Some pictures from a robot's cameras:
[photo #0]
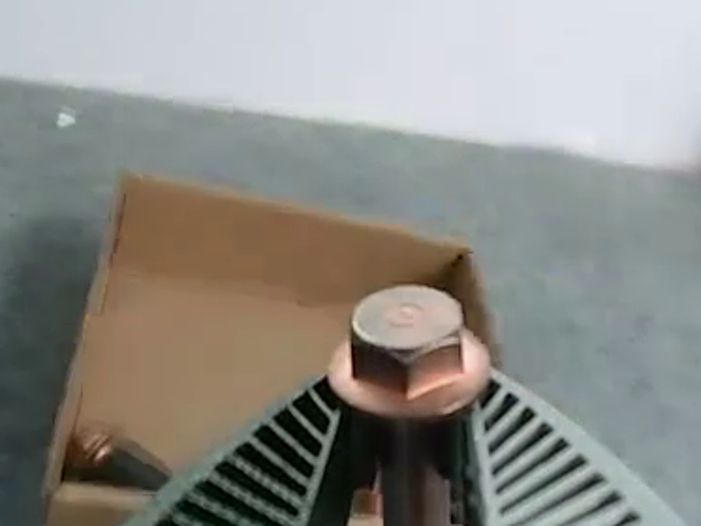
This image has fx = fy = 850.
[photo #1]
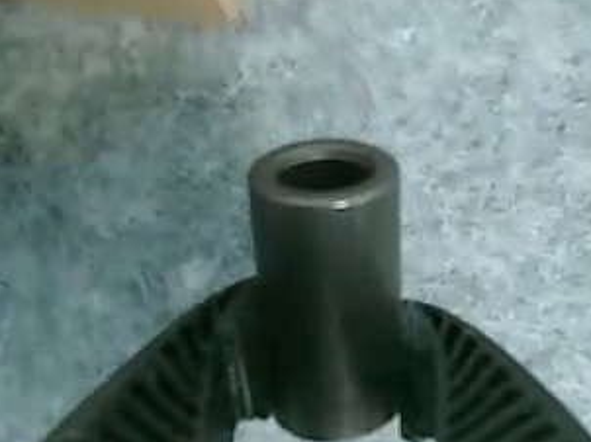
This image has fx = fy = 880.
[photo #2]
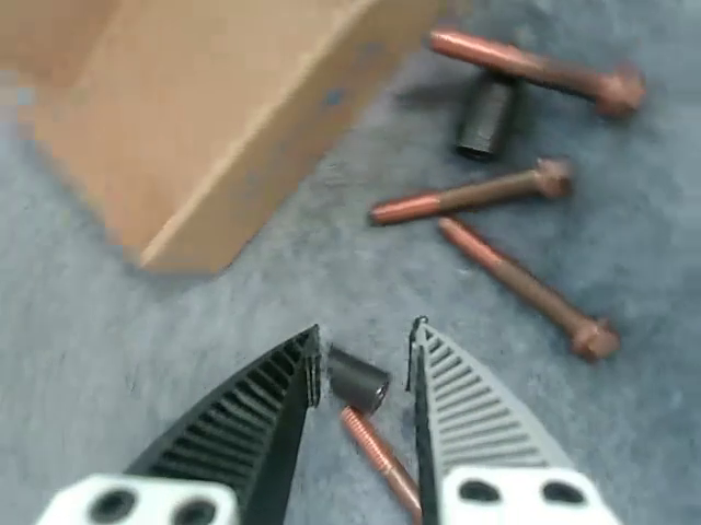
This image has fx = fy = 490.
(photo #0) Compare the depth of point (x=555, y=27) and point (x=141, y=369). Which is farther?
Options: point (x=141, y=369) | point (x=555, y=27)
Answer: point (x=555, y=27)
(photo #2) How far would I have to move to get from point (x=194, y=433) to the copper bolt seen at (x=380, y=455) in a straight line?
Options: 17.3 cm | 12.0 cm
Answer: 12.0 cm
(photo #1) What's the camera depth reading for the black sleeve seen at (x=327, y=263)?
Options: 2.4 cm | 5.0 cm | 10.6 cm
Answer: 10.6 cm
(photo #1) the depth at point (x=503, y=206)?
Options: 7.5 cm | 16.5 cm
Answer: 16.5 cm
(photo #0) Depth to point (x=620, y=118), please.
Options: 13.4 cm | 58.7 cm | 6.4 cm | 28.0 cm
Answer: 58.7 cm
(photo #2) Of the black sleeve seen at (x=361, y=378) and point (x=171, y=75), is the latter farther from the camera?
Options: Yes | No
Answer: Yes
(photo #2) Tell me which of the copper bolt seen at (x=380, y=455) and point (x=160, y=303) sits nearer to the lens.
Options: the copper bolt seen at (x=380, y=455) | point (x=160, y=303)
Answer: the copper bolt seen at (x=380, y=455)
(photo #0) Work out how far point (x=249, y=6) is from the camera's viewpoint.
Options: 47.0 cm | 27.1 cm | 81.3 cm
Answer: 47.0 cm
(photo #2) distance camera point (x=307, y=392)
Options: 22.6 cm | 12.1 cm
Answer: 12.1 cm
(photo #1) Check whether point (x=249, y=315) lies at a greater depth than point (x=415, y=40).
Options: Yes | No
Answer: No
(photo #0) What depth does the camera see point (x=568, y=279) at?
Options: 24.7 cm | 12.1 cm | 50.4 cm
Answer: 50.4 cm
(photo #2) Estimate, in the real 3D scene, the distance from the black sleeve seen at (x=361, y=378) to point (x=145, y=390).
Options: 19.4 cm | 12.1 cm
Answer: 12.1 cm
